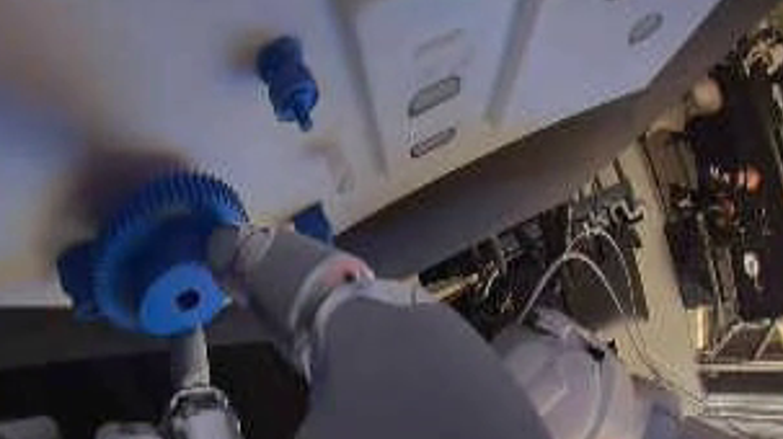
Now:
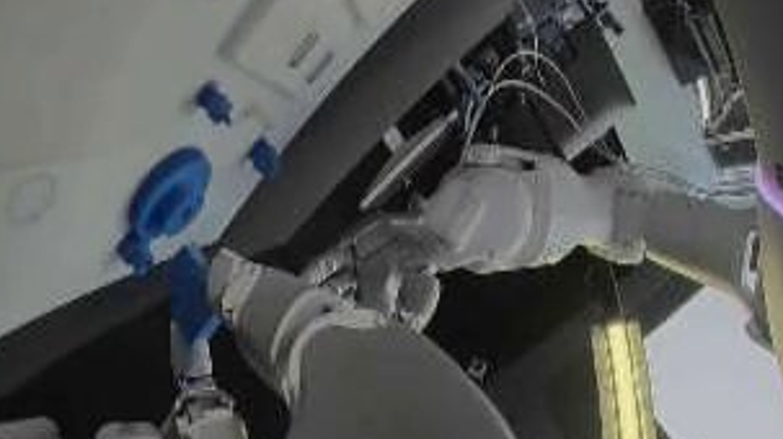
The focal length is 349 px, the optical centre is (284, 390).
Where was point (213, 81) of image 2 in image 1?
[298, 40]
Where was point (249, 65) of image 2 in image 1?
[364, 50]
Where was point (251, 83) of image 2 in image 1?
[348, 94]
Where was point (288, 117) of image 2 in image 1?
[364, 191]
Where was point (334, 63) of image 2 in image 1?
[447, 149]
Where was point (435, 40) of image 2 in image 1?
[520, 188]
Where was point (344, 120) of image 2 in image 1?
[402, 235]
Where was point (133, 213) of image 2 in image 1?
[93, 211]
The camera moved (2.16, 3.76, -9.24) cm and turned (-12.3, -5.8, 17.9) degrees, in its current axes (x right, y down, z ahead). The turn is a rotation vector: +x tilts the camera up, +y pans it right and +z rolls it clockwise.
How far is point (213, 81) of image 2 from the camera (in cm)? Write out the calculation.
In image 1: (298, 40)
Lens distortion: too large to triangulate
Depth: about 15.5 cm
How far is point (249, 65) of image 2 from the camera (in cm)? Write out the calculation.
In image 1: (364, 50)
Lens distortion: too large to triangulate
Depth: about 15.5 cm
